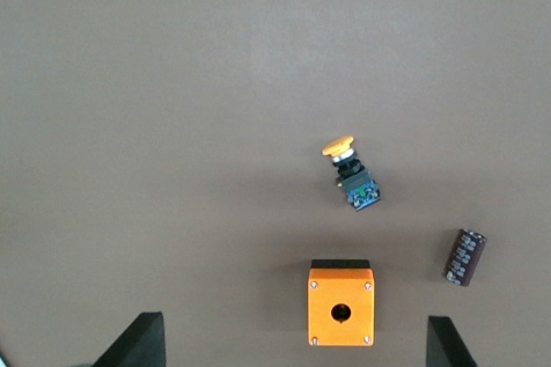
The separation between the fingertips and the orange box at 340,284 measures 0.334 m.
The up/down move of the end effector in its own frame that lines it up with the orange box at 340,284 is 0.109 m down.
